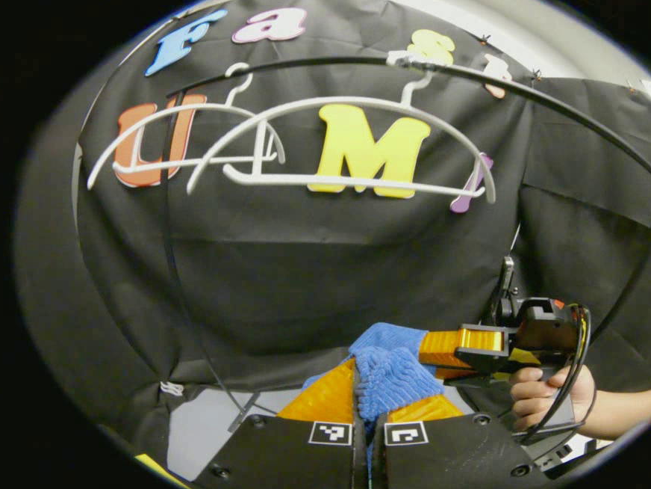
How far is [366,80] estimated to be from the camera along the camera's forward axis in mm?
521

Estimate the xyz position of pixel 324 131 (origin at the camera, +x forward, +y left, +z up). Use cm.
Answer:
(58.5, 1.7, 34.5)

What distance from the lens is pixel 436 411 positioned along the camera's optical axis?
67mm

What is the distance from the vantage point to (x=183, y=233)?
60.4cm

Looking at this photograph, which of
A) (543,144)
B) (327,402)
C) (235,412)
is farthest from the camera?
(235,412)

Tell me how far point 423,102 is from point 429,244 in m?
0.561

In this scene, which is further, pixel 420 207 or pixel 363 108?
pixel 420 207

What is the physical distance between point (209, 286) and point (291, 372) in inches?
24.38

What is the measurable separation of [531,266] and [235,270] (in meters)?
1.124

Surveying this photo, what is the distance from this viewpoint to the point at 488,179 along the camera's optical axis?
241mm

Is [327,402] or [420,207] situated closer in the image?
[327,402]

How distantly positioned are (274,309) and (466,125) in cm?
96.1

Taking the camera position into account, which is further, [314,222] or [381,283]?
[381,283]

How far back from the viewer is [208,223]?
614 mm

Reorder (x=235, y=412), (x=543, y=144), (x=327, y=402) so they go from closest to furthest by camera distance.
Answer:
(x=327, y=402), (x=543, y=144), (x=235, y=412)

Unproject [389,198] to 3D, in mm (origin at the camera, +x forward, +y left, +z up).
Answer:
(696, -190, 161)

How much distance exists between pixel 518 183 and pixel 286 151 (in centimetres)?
87.5

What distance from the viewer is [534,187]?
2.059 feet

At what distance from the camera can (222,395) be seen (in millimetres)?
881

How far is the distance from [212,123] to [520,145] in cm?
103.1

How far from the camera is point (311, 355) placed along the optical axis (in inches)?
37.35

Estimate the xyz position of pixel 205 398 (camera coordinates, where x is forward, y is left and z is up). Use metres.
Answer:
(0.836, 0.657, -0.833)

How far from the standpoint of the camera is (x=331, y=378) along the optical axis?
10.4 centimetres
